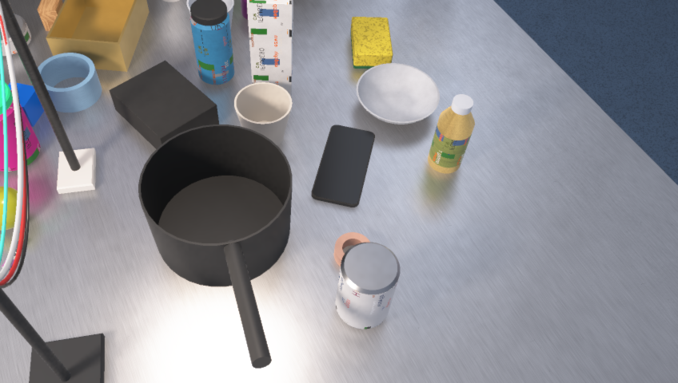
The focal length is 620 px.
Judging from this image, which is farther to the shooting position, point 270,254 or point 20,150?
point 270,254

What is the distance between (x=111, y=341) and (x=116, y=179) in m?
0.264

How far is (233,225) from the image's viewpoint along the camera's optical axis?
90.6 centimetres

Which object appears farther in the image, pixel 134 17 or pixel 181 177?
pixel 134 17

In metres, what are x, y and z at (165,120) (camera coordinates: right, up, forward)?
(-0.270, 0.111, 0.960)

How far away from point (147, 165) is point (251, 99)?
233 mm

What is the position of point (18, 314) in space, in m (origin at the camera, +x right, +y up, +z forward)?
(-0.314, -0.121, 0.606)

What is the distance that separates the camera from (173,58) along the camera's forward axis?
1.110 m

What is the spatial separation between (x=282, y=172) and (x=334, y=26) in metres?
0.436

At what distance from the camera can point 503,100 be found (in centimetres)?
110.2

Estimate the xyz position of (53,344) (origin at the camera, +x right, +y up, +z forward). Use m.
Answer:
(-0.357, -0.191, 0.772)

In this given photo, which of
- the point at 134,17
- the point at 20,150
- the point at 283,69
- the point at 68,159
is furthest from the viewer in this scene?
the point at 134,17

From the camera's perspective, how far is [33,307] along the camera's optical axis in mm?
815

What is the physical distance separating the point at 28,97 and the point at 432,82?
25.96 inches

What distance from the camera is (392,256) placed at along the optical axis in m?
0.770

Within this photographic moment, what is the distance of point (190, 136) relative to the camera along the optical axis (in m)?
0.870

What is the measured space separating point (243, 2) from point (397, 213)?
520 mm

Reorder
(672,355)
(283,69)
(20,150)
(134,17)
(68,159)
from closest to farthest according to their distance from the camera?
(20,150), (672,355), (68,159), (283,69), (134,17)

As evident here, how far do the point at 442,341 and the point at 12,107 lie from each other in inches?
26.77

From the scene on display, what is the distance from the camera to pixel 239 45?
3.751ft

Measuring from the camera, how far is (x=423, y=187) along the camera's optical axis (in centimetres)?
97.6

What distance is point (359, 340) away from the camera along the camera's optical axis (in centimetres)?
81.8

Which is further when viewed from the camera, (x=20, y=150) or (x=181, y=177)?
(x=181, y=177)
